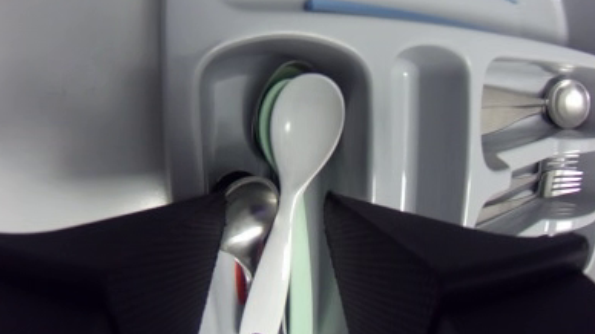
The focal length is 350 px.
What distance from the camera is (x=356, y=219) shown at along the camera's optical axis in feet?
0.332

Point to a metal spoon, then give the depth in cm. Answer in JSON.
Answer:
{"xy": [247, 212], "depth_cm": 13.0}

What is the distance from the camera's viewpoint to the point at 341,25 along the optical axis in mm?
109

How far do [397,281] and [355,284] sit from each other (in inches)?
1.20

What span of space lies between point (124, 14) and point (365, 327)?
137mm

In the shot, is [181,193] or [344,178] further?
[344,178]

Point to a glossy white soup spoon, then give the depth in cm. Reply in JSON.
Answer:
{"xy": [301, 143], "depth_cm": 12.7}

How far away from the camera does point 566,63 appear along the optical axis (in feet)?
0.531

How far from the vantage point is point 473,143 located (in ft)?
0.452

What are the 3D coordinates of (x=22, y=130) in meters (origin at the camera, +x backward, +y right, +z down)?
(-0.105, -0.107, -0.009)

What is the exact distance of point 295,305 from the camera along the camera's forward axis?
0.160 meters

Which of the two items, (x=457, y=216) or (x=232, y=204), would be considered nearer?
(x=232, y=204)

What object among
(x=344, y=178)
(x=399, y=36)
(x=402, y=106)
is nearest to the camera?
(x=399, y=36)

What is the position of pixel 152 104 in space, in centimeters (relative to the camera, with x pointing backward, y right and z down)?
(-12.5, -5.6, -2.3)

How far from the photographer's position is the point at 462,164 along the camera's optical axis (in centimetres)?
14.2

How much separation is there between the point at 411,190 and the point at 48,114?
0.166 meters

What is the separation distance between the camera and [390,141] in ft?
0.407

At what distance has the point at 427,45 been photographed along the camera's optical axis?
121 millimetres

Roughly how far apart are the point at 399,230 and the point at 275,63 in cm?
7.9

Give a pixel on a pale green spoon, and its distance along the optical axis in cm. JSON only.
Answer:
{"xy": [267, 114], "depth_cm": 12.5}
